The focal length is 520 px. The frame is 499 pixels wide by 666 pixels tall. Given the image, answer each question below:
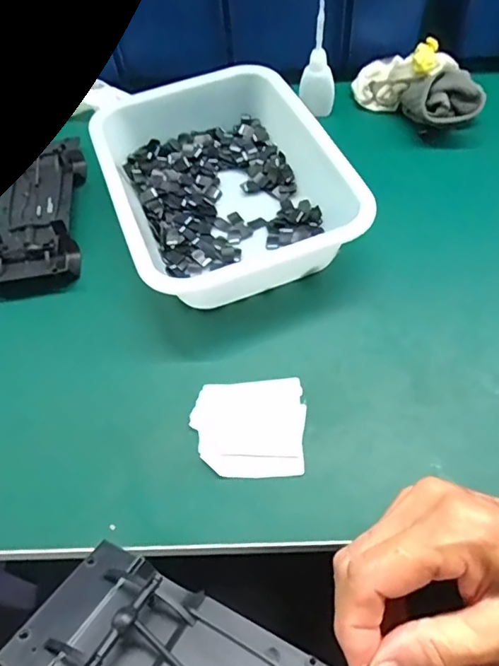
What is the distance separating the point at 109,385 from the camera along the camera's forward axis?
39.5 centimetres

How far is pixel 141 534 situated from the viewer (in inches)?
13.12

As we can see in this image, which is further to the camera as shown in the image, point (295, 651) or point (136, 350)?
point (136, 350)

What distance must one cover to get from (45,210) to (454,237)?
1.216 ft

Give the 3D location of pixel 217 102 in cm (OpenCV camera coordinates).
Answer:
(-3.2, -22.7, 51.6)

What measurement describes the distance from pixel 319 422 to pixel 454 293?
0.544 ft

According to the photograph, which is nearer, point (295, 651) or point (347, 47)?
point (295, 651)

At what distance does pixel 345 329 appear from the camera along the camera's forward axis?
16.08 inches

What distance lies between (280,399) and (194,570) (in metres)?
0.126

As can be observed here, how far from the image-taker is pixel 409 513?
0.240 meters

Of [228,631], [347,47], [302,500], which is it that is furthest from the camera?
[347,47]

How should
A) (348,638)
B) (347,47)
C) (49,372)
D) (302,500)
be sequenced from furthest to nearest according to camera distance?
(347,47)
(49,372)
(302,500)
(348,638)

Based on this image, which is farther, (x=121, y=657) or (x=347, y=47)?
(x=347, y=47)

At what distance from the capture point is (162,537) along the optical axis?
33.1 centimetres

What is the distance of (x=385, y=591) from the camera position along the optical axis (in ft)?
0.718

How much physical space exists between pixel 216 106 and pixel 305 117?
4.27 inches

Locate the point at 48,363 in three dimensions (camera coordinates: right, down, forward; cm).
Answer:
(-15.6, 2.3, 40.8)

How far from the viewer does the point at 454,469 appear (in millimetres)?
345

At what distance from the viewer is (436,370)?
385 mm

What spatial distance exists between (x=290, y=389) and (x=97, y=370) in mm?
148

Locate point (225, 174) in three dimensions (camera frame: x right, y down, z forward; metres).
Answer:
(-0.024, -0.154, 0.509)

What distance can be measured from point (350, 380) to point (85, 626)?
0.752 feet

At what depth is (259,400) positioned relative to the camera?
377 millimetres
